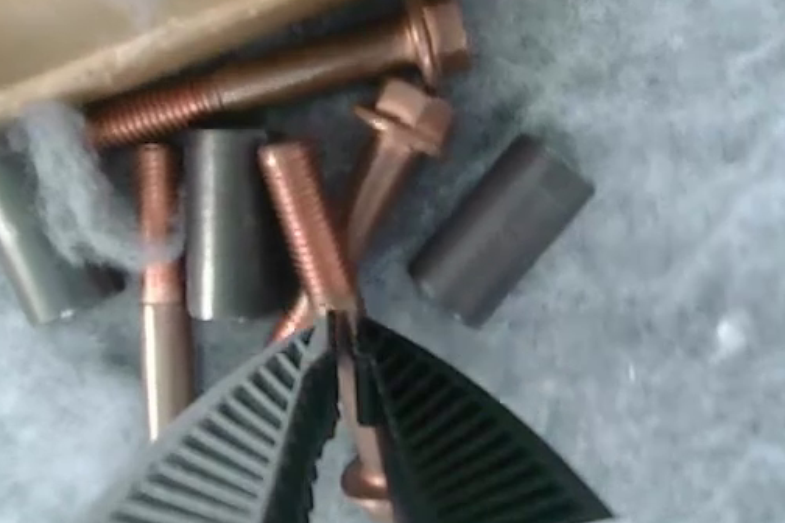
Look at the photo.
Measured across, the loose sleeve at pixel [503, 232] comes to 2cm.
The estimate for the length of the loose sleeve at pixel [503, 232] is 4cm.
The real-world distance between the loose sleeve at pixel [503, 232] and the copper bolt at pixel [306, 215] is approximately 4cm.
